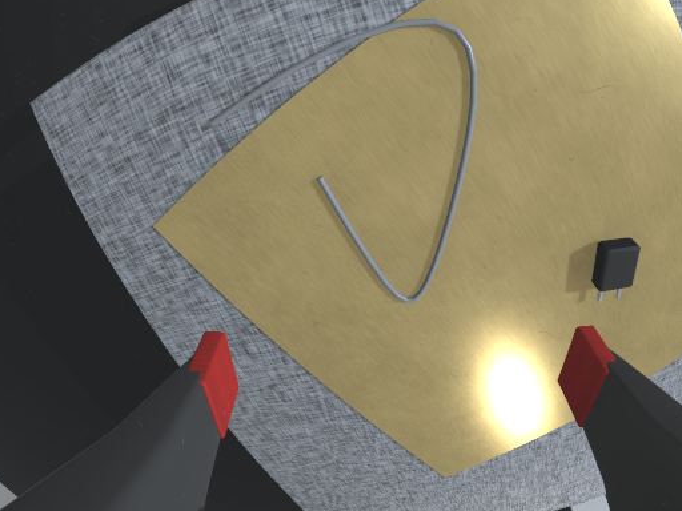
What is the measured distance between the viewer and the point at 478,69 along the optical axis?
24.2cm

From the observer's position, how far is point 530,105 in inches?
9.86

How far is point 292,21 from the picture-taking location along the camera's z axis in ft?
0.780

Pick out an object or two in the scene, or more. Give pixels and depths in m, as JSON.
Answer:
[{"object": "plug", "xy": [614, 265], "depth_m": 0.285}]

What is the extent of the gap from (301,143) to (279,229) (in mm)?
69

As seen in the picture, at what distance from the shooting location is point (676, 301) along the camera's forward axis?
0.322 metres

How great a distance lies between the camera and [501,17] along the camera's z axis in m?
0.223

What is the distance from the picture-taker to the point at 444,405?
40.1cm

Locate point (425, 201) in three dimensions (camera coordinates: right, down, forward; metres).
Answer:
(0.060, -0.038, 0.292)

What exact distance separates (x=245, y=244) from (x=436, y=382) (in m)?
0.219

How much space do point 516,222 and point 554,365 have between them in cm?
17.0

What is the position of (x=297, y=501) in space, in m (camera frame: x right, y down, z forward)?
(-0.066, 0.351, 0.533)

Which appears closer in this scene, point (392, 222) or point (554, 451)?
point (392, 222)

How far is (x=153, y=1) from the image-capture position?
2.910 ft

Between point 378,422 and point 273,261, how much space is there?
216 millimetres

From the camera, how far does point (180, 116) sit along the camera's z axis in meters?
0.273
